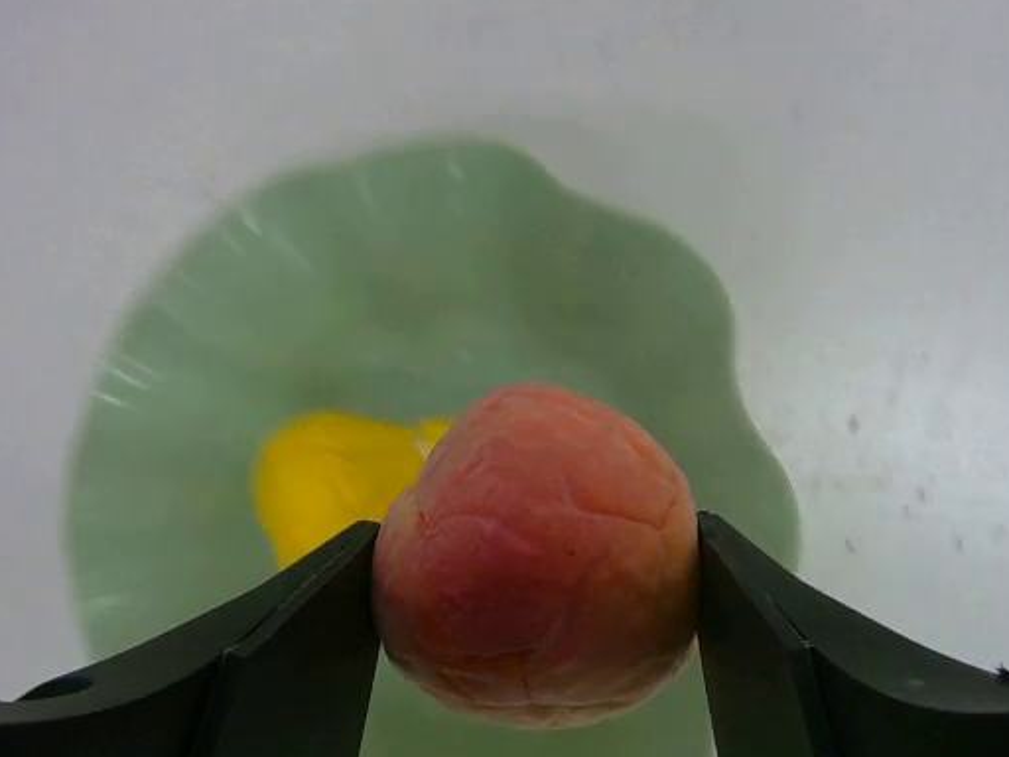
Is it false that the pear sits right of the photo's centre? yes
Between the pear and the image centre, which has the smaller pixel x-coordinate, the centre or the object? the object
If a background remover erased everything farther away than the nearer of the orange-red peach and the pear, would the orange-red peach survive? yes
